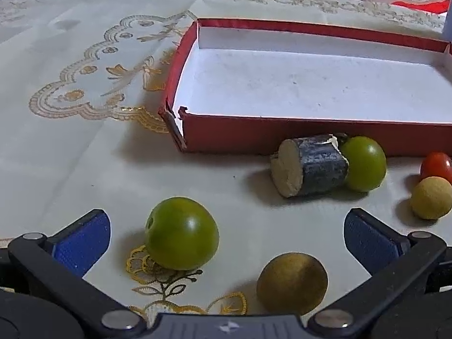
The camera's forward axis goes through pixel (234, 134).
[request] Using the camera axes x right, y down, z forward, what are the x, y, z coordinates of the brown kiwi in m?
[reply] (0.027, 0.066, 0.140)
